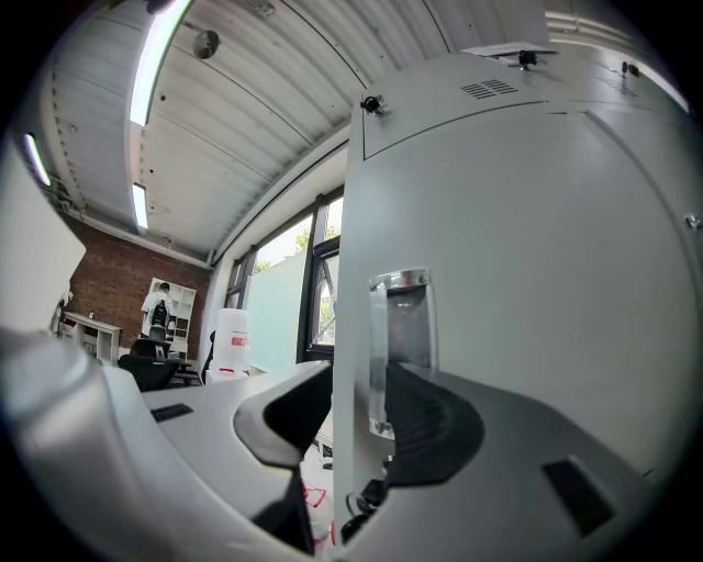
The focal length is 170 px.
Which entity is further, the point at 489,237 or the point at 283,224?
the point at 283,224

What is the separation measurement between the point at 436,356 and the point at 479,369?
0.026 metres

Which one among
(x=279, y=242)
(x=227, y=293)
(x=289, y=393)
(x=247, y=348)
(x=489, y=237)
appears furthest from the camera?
(x=227, y=293)

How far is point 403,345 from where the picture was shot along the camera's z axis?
0.358 ft

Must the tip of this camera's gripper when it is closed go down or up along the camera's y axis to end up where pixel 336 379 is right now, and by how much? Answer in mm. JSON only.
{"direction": "down", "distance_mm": 27}

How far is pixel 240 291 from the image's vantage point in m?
2.564

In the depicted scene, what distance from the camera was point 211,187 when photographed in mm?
1694

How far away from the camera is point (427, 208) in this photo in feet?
0.391

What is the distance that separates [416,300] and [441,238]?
0.047 m

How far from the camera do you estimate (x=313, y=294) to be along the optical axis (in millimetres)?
1285

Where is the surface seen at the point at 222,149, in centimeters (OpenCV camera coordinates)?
(-145.6, -148.0, 124.7)

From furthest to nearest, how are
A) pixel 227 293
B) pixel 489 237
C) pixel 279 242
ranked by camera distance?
pixel 227 293, pixel 279 242, pixel 489 237

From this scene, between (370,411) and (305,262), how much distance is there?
138.4 cm

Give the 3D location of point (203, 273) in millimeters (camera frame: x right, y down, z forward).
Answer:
(-3592, -230, 3175)

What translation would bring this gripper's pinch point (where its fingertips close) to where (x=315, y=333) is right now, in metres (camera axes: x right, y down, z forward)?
(-0.282, 0.322, 1.100)

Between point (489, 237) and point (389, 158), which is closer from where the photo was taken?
point (489, 237)

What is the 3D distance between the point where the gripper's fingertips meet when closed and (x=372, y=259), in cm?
8.3

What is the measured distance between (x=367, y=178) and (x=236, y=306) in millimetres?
2953

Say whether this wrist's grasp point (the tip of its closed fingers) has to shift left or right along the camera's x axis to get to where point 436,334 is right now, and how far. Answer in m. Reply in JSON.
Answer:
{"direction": "right", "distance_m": 0.057}

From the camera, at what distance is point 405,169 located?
0.474 ft

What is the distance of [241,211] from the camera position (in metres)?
2.257

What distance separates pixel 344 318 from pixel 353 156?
233 mm

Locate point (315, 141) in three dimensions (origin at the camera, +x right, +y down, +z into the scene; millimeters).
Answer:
(-390, -1448, 1362)

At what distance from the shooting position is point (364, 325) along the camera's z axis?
0.413 feet

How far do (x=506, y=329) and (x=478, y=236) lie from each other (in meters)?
0.060

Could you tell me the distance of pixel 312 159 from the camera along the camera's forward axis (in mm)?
1363
